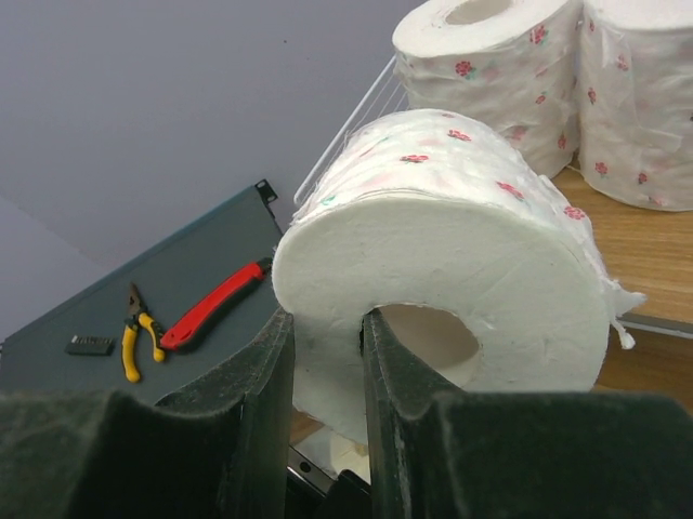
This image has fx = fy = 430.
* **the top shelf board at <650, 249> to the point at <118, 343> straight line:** 22.4 inches.
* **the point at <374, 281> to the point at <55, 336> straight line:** 25.1 inches.
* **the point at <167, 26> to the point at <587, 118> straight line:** 18.0 inches.
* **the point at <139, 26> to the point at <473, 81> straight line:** 16.8 inches.
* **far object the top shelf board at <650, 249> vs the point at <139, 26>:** The point at <139, 26>.
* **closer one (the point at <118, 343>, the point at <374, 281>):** The point at <374, 281>.
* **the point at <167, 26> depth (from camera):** 18.9 inches.
